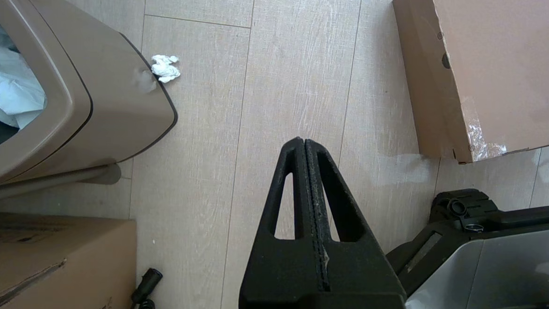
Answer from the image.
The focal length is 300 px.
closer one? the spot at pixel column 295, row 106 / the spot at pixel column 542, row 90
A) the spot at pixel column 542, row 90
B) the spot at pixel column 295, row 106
A) the spot at pixel column 542, row 90
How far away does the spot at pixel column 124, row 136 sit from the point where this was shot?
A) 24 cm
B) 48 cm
B) 48 cm
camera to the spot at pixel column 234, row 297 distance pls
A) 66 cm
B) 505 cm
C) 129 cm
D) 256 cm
A) 66 cm
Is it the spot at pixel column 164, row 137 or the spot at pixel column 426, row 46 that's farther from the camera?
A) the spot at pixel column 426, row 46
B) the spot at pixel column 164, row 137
B) the spot at pixel column 164, row 137
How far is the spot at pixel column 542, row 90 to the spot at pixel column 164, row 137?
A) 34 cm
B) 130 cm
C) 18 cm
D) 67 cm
D) 67 cm
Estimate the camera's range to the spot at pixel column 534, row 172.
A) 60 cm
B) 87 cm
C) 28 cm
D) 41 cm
A) 60 cm
